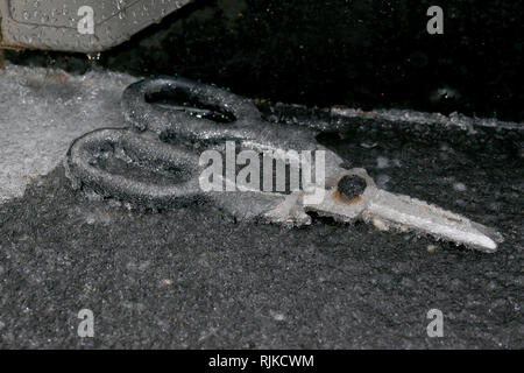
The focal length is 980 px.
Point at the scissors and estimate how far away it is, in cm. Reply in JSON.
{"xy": [240, 122], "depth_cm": 46.3}
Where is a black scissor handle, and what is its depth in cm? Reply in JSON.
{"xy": [188, 108], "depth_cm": 49.8}
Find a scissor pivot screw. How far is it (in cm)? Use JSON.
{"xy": [351, 188], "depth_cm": 43.1}
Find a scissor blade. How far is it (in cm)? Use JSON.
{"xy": [429, 220], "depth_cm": 42.0}
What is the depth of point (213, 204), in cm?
43.8
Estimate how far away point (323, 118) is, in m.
0.510
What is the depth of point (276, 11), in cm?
48.7
